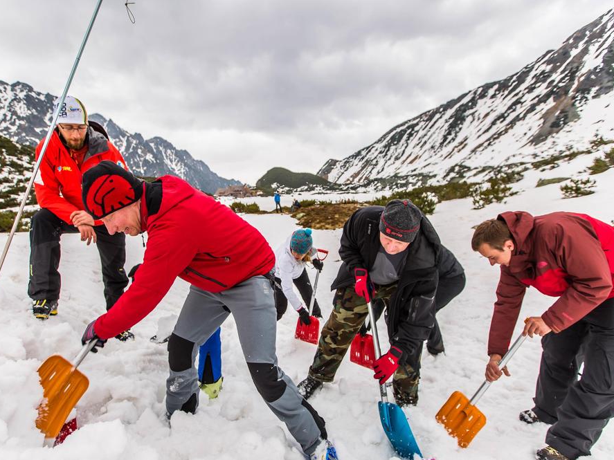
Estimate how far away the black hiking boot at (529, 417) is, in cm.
275.2
